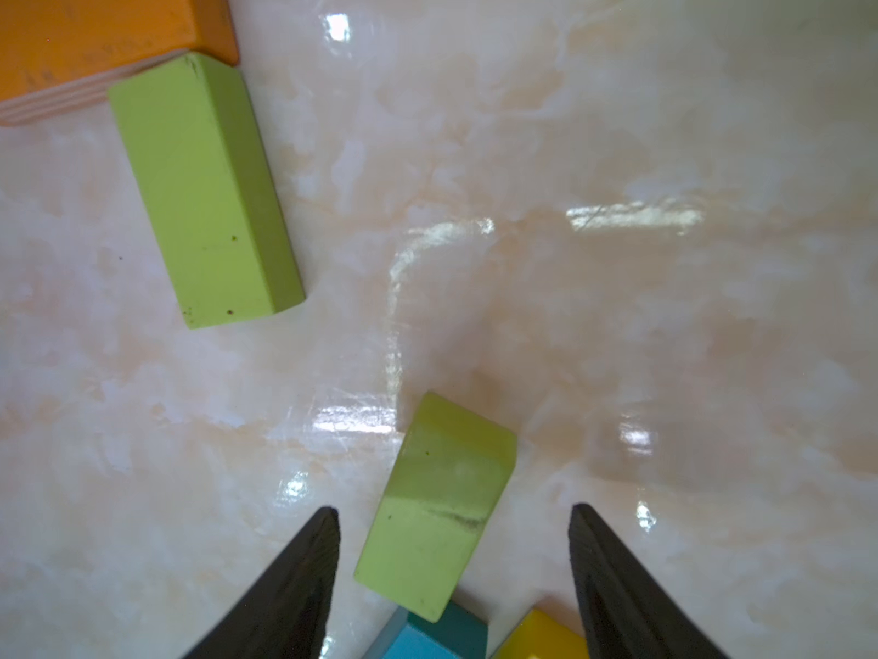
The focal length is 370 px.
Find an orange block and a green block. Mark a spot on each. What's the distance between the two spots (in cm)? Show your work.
Orange block: at (24, 60), depth: about 9.8 cm
Green block: at (185, 119), depth: about 9.2 cm
Gap across the image: about 5.0 cm
Depth gap = 9.8 - 9.2 = 0.6 cm
Distance = sqrt(gap across the image^2 + depth gap^2) = sqrt(5.0^2 + 0.6^2) = 5.0 cm
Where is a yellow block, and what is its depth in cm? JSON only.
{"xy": [540, 639], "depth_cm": 11.8}
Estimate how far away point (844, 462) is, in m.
0.098
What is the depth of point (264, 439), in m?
0.131
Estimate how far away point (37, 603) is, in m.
0.182
